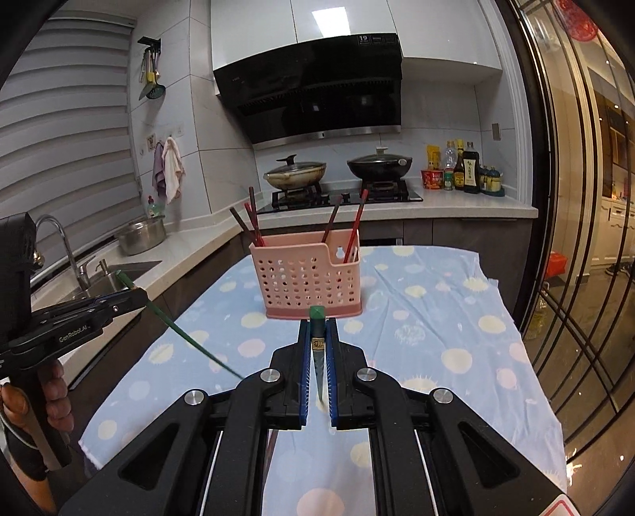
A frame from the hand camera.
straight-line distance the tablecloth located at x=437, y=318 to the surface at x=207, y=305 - 490 millimetres
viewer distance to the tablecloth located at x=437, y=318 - 397 millimetres
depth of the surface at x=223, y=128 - 1075 millimetres
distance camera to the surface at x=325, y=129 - 1244 millimetres
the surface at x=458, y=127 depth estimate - 1129 millimetres
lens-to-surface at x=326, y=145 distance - 1343 millimetres
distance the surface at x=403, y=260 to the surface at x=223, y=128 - 1114 millimetres
